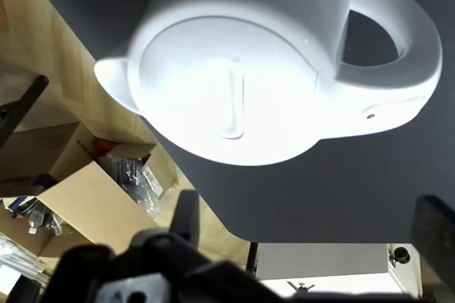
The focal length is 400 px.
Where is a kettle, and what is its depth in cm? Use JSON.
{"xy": [227, 69], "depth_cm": 20.2}
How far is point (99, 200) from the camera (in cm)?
170.9
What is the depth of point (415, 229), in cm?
16.0
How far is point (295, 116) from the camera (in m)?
0.22
